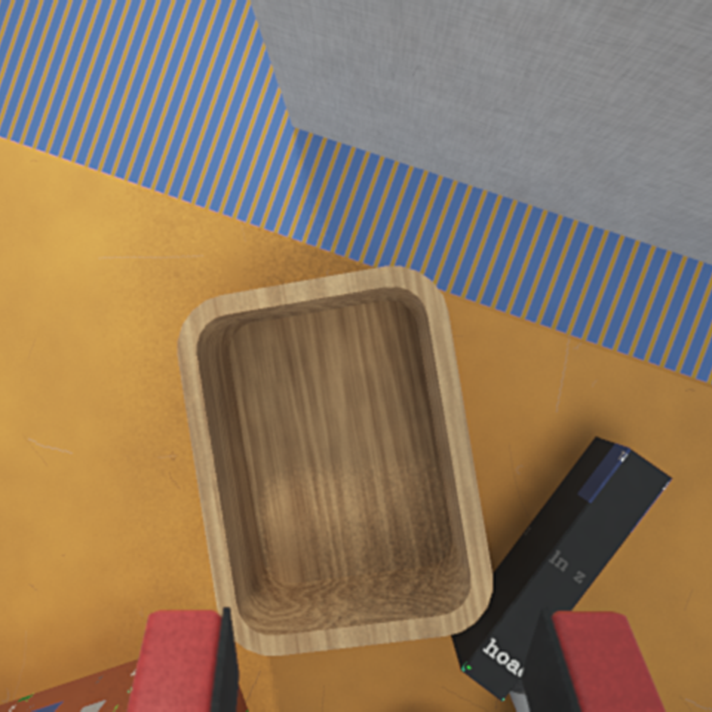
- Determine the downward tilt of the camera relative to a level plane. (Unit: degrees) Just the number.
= 89
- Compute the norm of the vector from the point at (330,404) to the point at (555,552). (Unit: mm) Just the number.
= 114
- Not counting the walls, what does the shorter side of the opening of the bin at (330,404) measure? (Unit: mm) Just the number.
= 89
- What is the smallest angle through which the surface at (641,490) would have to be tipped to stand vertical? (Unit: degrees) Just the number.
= 90
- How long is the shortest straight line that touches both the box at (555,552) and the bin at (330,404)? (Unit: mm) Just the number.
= 16
